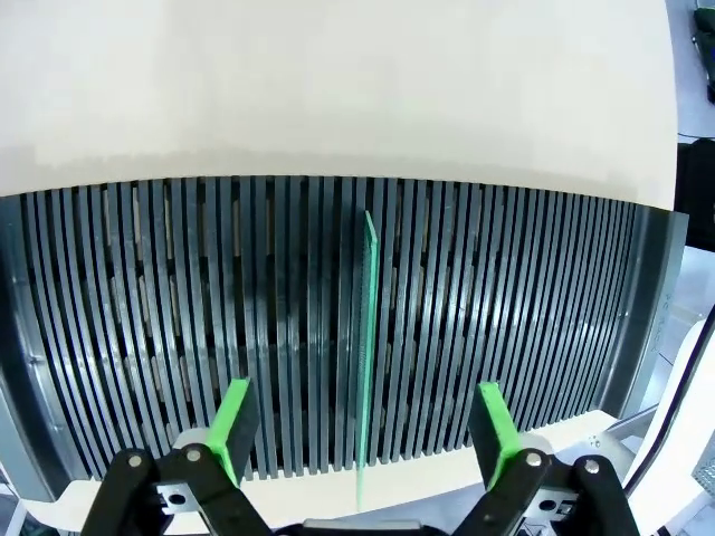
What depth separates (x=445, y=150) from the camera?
21.9 cm

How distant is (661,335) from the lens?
0.26m

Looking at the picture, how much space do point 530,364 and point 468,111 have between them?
0.17 meters

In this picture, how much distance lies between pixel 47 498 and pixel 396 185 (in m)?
0.28

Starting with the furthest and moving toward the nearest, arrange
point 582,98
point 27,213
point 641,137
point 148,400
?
1. point 641,137
2. point 582,98
3. point 148,400
4. point 27,213

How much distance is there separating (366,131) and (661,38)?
0.31 m

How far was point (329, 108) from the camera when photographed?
0.20 metres

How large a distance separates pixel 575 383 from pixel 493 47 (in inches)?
9.92

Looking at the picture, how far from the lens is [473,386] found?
0.24 m

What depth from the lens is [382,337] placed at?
214 mm

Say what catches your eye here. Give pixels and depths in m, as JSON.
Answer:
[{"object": "black slotted rack", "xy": [169, 314], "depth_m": 0.180}]

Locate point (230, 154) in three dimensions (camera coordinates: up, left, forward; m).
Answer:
(0.064, 0.064, 0.189)

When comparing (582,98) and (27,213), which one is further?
(582,98)

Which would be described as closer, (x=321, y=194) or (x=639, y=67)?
(x=321, y=194)

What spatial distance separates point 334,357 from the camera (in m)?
0.21

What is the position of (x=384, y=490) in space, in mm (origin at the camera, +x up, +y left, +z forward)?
(-165, -22, 281)

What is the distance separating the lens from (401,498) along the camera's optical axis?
0.952 ft

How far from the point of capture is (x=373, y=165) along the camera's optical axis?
21.1 cm
